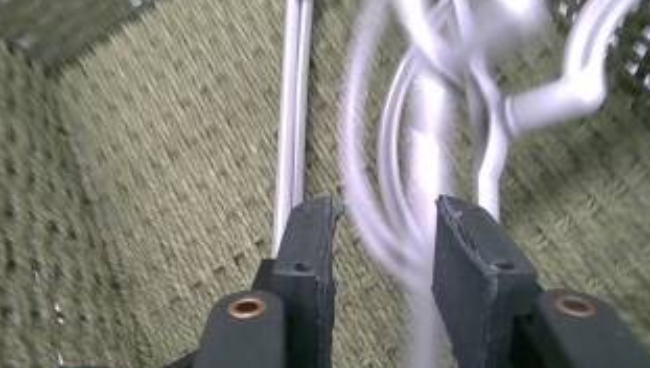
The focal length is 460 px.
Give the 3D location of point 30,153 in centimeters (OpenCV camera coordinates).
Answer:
(-14.6, -1.5, 23.0)

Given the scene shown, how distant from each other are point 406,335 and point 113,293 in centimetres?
14.6

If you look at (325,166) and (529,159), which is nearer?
(529,159)

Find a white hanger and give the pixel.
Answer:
(419, 166)

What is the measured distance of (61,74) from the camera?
0.298 meters

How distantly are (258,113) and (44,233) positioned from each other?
0.115 m

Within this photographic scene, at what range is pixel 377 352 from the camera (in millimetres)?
187

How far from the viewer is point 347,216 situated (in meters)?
0.212

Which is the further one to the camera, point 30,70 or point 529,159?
point 30,70

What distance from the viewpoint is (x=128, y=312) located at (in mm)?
227

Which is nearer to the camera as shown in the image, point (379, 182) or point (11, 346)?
point (11, 346)

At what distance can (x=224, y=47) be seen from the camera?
0.268 meters

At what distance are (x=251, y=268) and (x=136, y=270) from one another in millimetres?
65

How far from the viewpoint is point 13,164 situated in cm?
21.4

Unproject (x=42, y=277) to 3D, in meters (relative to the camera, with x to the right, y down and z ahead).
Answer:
(-0.116, 0.039, 0.188)

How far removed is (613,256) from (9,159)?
266 mm

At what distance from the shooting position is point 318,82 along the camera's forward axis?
24.2 centimetres

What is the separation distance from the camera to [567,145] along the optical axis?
19.5 cm
